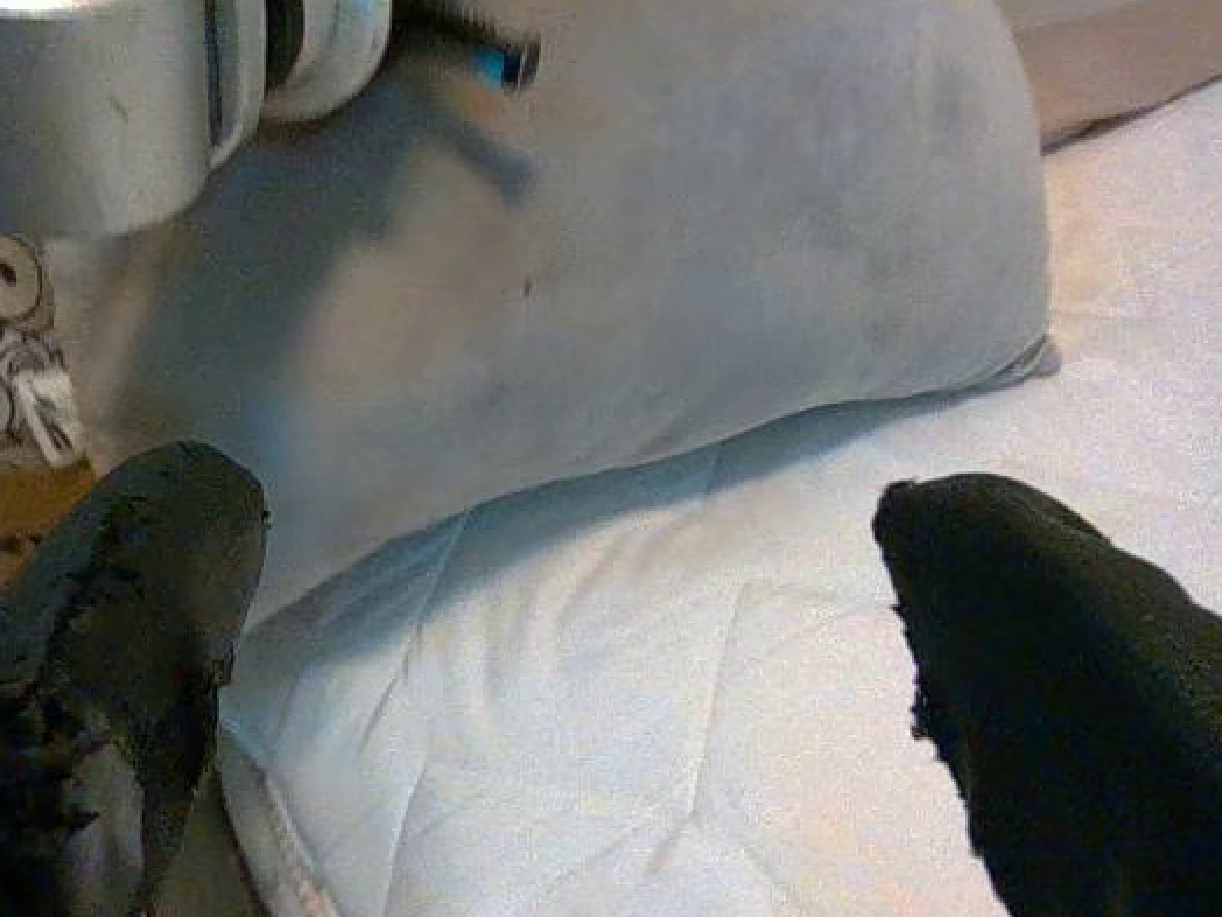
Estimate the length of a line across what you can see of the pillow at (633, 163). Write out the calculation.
Real size ≈ 34.3 cm
Opposite edges: (63, 347), (1009, 42)
Apparent size = √((1009 − 63)² + (347 − 42)²) = 994 px
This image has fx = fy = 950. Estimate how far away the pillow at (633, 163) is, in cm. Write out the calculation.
Depth = focal length × real size ÷ apparent size = 950 × 34.3 ÷ 994 = 32.8 cm
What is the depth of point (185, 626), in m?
0.077
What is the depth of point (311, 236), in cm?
25.9
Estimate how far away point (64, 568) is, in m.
0.071
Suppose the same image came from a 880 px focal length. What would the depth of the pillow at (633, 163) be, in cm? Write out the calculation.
Depth = focal length × real size ÷ apparent size = 880 × 34.3 ÷ 994 = 30.4 cm
